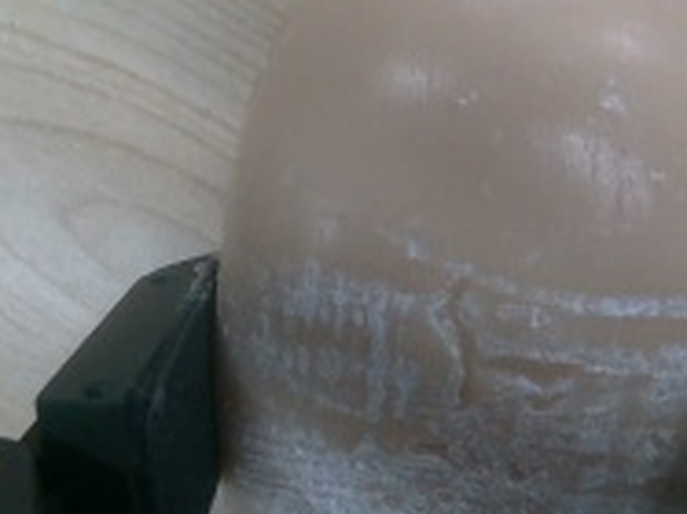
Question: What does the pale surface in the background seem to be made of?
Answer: Wood or a wood-look laminate

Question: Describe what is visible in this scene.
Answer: A smooth, rounded tan object that looks like a bar of soap fills most of the view, with shiny highlights on its upper part and whitish, cracked-looking marks lower down. A dark, angular gripper finger is beside it at the lower left. Behind them is a pale surface with a wood-grain pattern.

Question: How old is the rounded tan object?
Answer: I can't tell its age from the photo.

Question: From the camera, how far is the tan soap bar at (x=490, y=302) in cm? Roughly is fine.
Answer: 7 centimeters

